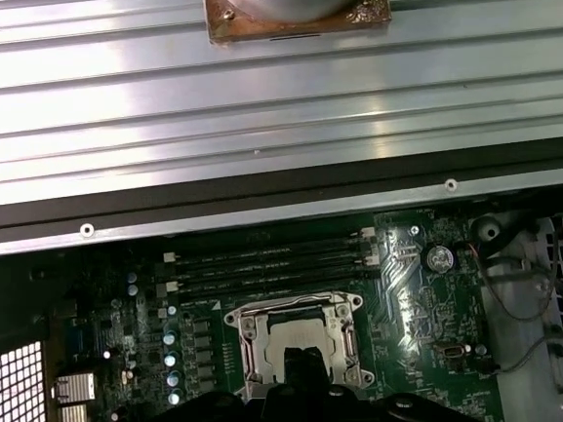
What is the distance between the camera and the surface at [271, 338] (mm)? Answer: Roughly 274 mm.
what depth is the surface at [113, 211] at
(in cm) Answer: It's roughly 14.0 cm from the lens.
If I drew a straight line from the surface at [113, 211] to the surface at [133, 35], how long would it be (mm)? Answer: Best guess: 251 mm.
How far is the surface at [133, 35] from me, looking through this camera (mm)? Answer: Maybe 329 mm.
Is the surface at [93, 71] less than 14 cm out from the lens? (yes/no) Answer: No
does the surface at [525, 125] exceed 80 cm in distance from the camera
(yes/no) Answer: No
